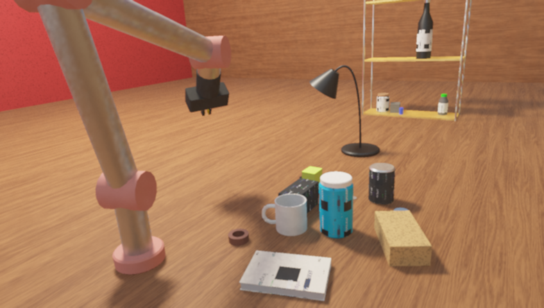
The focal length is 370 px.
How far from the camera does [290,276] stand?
766mm

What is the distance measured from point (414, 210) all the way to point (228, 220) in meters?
0.53

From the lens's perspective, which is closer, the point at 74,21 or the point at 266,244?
the point at 74,21

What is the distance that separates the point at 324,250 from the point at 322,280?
5.47 inches

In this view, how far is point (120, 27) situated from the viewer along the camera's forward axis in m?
0.74

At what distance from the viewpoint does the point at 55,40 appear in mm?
630

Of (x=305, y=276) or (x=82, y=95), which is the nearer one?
(x=82, y=95)

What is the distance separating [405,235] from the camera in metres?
0.83

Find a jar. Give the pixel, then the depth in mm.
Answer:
(336,205), 893 mm

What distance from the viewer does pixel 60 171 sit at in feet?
5.10

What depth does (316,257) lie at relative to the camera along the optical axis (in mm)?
824

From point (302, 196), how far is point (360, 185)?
1.081 ft

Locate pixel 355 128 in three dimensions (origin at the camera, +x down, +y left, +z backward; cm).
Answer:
(-13.3, -44.1, -194.3)

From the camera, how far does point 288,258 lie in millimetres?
828

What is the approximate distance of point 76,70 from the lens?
2.149 ft

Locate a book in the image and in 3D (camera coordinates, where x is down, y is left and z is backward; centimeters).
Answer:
[287, 275], at (25.3, -3.3, -76.9)

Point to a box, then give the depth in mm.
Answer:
[402, 239], 819 mm

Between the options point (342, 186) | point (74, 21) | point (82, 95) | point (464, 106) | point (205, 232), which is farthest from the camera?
point (464, 106)

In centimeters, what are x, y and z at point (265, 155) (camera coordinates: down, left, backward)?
(0.7, 2.6, -159.7)

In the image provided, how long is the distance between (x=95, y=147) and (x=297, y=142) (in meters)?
1.12
